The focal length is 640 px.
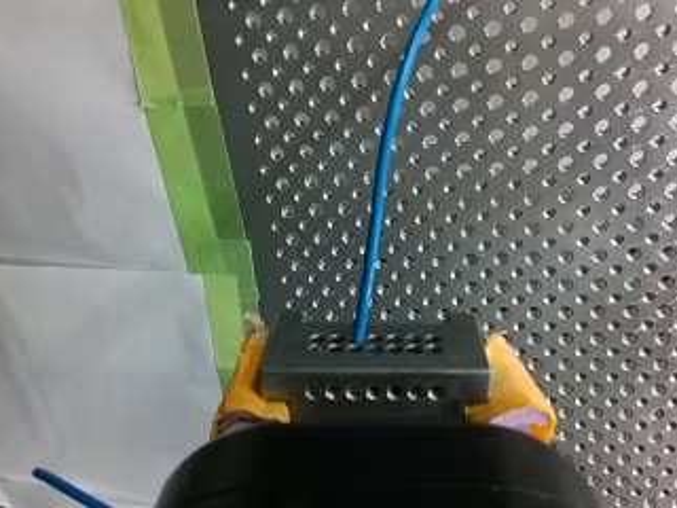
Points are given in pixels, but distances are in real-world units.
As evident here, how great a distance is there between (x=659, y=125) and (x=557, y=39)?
0.252ft

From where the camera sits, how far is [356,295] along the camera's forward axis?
448 millimetres

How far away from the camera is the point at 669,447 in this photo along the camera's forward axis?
43.8 centimetres

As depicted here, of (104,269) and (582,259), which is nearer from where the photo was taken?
(582,259)

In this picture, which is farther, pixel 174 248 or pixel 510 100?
pixel 174 248

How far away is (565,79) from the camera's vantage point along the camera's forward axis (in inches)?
14.23

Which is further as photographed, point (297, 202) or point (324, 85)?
point (297, 202)

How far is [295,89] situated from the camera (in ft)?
1.31

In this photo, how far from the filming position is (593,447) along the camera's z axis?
45.2 cm

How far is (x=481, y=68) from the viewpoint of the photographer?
1.212 ft

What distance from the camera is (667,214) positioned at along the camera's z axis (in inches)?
14.87

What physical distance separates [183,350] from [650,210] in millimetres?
349

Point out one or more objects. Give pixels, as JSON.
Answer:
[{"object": "blue cable", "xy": [379, 202]}, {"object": "connector", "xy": [375, 371]}]

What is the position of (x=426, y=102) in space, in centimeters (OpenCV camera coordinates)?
(5.3, -9.1, 38.4)

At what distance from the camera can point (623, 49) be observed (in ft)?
1.15

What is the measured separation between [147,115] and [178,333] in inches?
6.60

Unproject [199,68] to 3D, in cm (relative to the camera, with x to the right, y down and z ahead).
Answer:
(-8.7, -11.6, 40.7)

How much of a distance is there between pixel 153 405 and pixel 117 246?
146 millimetres
